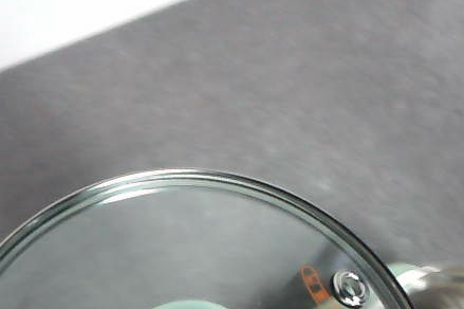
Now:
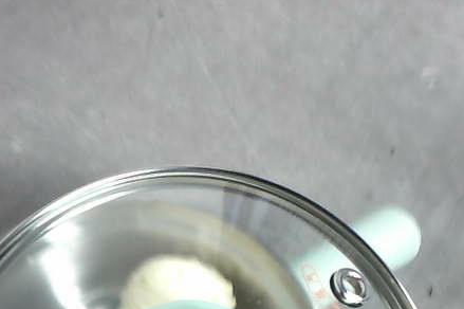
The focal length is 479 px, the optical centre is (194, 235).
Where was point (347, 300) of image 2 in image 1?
moved
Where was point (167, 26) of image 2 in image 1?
[461, 125]
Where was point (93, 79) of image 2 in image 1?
[392, 150]
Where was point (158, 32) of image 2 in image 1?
[452, 127]
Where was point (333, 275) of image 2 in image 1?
moved
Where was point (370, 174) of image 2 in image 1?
out of view
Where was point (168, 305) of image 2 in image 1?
moved
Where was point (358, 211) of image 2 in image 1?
out of view
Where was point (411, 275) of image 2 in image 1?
out of view
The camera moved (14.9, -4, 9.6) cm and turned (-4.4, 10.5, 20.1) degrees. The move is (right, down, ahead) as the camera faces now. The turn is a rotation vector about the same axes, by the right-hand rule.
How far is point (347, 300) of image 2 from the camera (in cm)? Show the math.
In image 1: it moved, so can't triangulate
Estimated depth: about 16.2 cm
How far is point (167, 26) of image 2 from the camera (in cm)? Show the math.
In image 1: (461, 125)
Lens distortion: small
Corrected for the turn = (461, 125) rotated by (4.4, -10.5, -20.1) degrees = (306, 28)
Parallax in x = 306 - 167 = 139 px
Pixels from centre = 306 - 194 = 112 px
Depth = (focal length * move right - pixels from centre * move ahead) / parallax = (479 * 14.9 - 112 * 9.6) / 139 = (7137.1 - 1075.2) / 139 = 6061.9 / 139 = 43.6 cm
